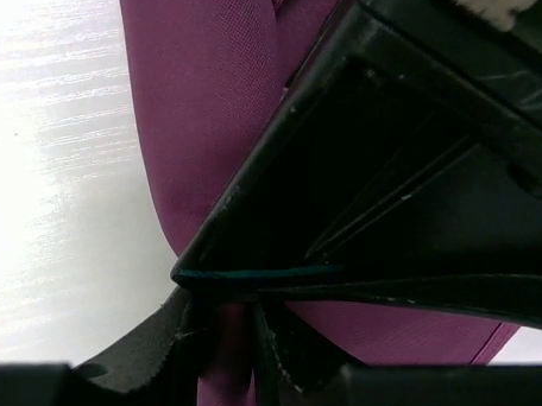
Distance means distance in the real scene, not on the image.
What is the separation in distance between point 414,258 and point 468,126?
0.135 feet

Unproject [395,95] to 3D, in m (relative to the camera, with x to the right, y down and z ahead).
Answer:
(0.020, -0.017, 0.076)

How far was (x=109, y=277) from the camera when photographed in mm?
141

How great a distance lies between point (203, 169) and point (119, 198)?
0.030m

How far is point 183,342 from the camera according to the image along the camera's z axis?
8.4cm

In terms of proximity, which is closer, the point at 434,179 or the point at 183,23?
the point at 434,179

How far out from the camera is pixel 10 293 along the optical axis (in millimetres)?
132

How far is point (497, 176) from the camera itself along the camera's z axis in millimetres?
82

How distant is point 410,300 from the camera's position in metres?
0.098

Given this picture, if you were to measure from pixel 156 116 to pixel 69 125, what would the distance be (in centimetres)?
2.5

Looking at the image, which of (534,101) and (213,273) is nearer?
(534,101)

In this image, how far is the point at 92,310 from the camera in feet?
0.467

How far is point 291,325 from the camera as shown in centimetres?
9.5

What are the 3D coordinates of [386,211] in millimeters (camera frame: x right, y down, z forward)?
(22, 2, 92)

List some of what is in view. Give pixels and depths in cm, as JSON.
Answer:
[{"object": "napkin", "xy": [196, 82], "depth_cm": 12.2}]

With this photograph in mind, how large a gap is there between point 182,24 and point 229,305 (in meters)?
0.073

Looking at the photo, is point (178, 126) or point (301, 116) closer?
point (301, 116)

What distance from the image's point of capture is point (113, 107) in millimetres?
129
